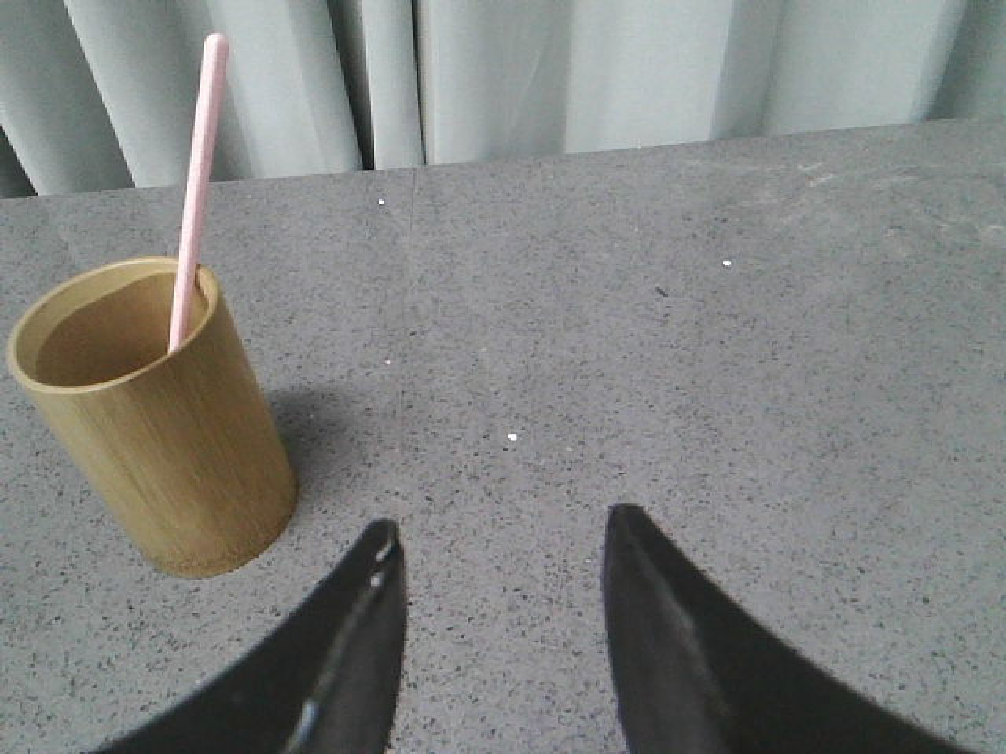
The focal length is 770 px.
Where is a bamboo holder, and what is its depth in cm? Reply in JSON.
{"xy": [168, 432], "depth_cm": 29.7}
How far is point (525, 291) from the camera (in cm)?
51.1
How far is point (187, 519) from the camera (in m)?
0.331
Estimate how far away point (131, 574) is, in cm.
36.9
